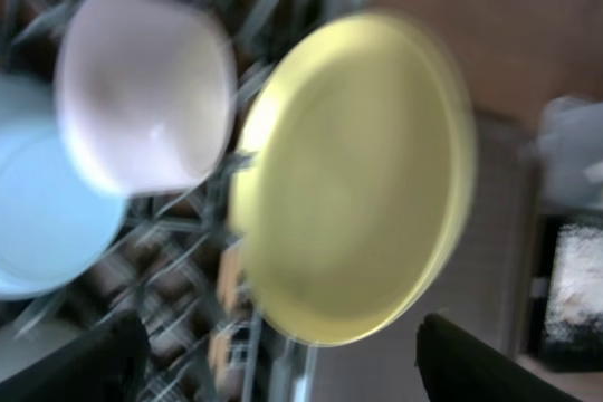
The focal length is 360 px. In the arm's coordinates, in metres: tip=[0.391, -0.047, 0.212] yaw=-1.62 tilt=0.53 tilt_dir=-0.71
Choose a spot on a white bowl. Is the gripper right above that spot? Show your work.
White bowl: at (146, 84)
Spot straight below the gripper: (191, 231)
Error right in the image: about -0.033 m
Error up in the image: about 0.086 m
Image right, in the arm's axes = (cos(yaw), sin(yaw)) = (cos(-1.62), sin(-1.62)) = (-0.049, -0.999)
Image up, in the arm's axes = (-sin(yaw), cos(yaw)) = (0.999, -0.049)
Move = error right * image right + error up * image up = -0.033 * (-0.049, -0.999) + 0.086 * (0.999, -0.049) = (0.088, 0.029) m
New position = tip + move = (0.391, -0.047) + (0.088, 0.029) = (0.479, -0.018) m
Length of the move = sqrt(0.088^2 + 0.029^2) = 0.093 m
Lined up (within 0.02 m)? 0.093 >= 0.02, so no
